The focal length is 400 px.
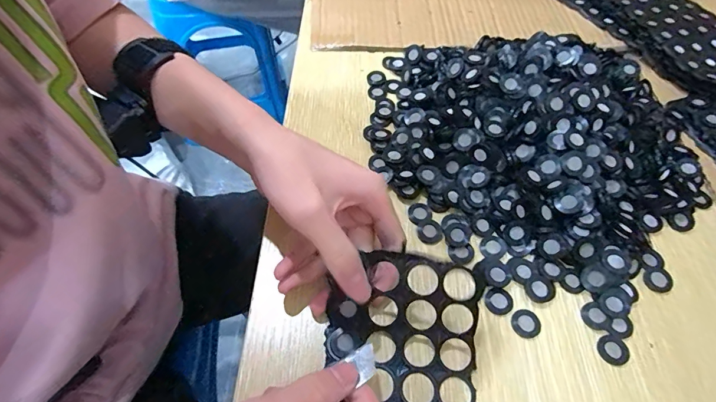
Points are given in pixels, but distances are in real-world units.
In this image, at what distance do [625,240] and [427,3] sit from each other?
0.340 meters

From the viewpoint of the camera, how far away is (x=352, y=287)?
0.757ft

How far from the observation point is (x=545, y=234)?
11.54 inches

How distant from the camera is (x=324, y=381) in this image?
199 millimetres

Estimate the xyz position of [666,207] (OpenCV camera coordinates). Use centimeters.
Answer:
(24.4, 0.5, 31.9)

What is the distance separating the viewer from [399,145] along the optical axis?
34.6 cm

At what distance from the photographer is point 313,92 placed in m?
0.390

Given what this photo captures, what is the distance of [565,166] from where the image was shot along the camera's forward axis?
30.4cm

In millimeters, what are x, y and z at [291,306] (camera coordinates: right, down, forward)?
(-44, 70, 270)

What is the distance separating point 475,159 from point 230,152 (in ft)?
0.618

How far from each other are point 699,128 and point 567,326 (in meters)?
0.248

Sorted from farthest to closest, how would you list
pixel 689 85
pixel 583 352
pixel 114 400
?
pixel 689 85
pixel 114 400
pixel 583 352

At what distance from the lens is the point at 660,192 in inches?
12.66

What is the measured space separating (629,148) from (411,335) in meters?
0.237

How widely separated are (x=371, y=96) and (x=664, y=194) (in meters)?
0.260

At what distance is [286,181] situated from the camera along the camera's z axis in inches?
9.27

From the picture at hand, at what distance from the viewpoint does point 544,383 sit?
0.821 ft

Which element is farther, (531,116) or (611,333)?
(531,116)

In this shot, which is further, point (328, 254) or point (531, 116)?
point (531, 116)

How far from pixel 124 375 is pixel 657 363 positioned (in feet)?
1.406

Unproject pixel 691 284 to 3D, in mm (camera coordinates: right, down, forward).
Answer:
(242, 60, 293)

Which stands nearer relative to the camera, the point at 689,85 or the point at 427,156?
the point at 427,156

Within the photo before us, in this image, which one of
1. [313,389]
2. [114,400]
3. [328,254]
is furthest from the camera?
[114,400]
